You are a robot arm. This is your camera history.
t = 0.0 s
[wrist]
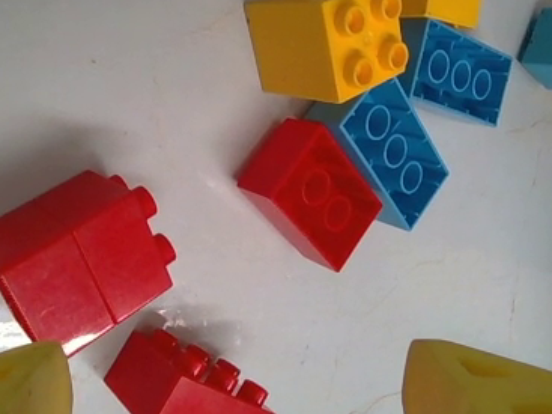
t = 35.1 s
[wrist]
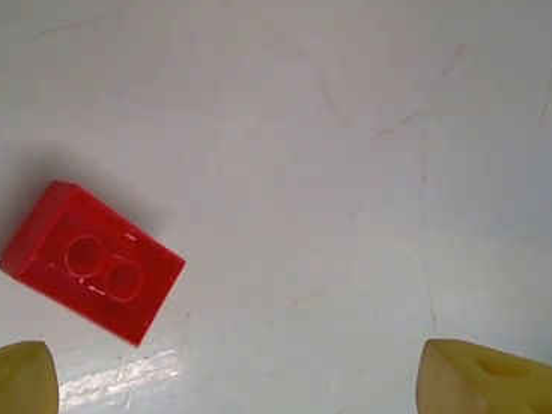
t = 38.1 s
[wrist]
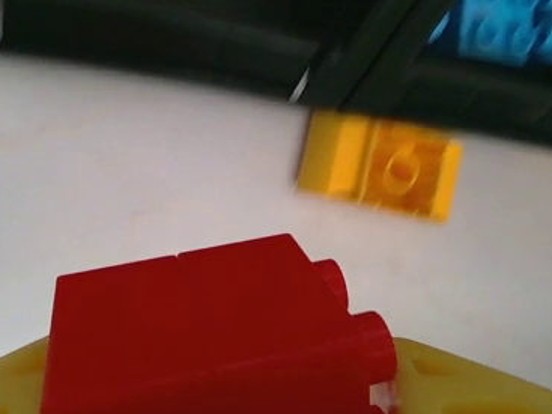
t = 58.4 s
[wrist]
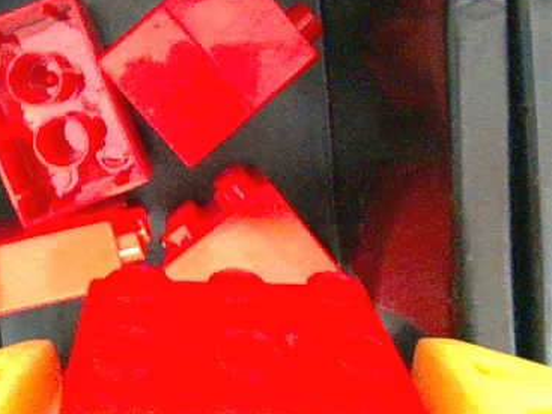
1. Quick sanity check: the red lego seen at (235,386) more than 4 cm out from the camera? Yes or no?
Yes
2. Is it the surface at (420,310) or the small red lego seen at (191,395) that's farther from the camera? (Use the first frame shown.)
The surface at (420,310)
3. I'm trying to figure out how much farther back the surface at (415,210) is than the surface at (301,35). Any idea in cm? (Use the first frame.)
6.6 cm
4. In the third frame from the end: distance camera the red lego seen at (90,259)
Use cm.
17.7 cm
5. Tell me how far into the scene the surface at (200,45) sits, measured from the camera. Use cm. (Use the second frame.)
21.9 cm
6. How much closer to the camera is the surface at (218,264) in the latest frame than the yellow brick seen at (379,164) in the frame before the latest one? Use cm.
7.9 cm
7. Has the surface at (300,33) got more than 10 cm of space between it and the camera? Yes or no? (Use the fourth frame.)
Yes
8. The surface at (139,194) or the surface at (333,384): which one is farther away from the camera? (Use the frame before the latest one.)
The surface at (139,194)
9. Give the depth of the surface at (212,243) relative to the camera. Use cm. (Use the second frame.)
23.3 cm
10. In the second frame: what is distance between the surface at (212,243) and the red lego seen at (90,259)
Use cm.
6.4 cm
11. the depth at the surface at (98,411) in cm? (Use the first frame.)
19.7 cm
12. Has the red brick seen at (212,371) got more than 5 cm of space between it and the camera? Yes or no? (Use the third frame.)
Yes
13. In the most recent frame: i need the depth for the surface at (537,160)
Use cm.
9.2 cm
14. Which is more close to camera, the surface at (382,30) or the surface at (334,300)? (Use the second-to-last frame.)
The surface at (334,300)
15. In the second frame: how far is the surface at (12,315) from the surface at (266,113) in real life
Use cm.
12.3 cm
